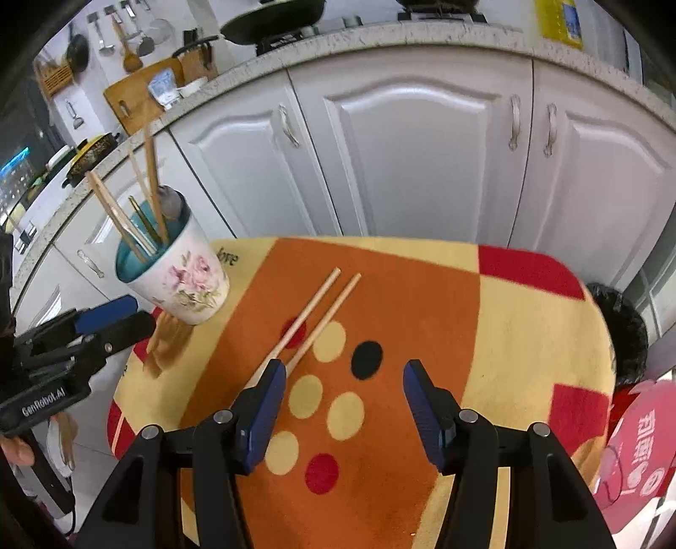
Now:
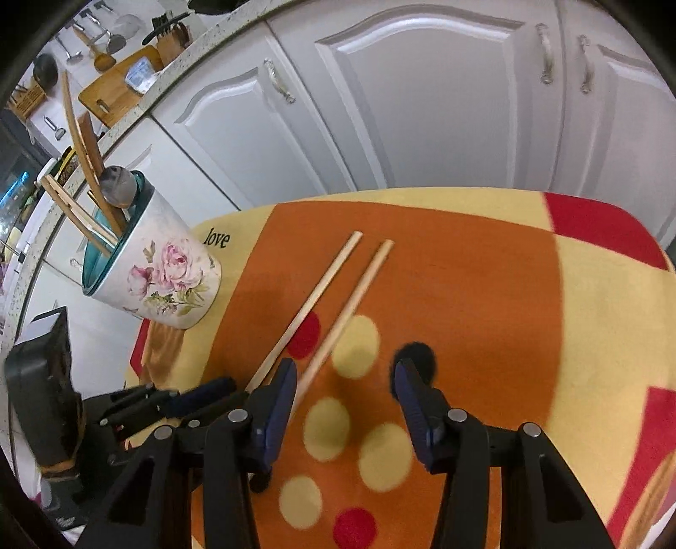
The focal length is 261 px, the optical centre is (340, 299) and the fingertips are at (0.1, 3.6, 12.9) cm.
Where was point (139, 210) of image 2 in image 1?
[181, 224]
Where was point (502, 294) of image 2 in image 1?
[433, 314]
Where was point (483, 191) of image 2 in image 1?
[434, 243]
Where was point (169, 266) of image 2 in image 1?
[197, 272]
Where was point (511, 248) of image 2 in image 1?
[444, 284]
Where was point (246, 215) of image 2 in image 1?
[253, 242]
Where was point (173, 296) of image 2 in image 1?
[195, 296]
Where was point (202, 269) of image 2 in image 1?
[218, 279]
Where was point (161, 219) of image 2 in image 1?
[195, 235]
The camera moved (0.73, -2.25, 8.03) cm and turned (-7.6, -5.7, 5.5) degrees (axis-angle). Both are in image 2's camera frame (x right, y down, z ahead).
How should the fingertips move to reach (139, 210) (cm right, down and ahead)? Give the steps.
Match in image 1: (181, 224)
Lens distortion: too large to triangulate
Depth by eye ≈ 14.7 cm
Right of the camera ≈ -15.5 cm
Down from the camera ≈ -6.9 cm
Offset = (right, down, depth) - fingertips = (-15.5, -6.9, 14.7) - (0.1, 3.6, 12.9) = (-15.6, -10.5, 1.8) cm
Would the fingertips close on that exact spot? no
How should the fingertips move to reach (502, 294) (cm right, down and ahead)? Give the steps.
Match in image 1: (433, 314)
Lens distortion: too large to triangulate
Depth by eye ≈ 14.0 cm
Right of the camera ≈ 10.1 cm
Down from the camera ≈ -0.3 cm
Offset = (right, down, depth) - fingertips = (10.1, -0.3, 14.0) - (0.1, 3.6, 12.9) = (10.0, -3.9, 1.1) cm
Would the fingertips close on that exact spot? no
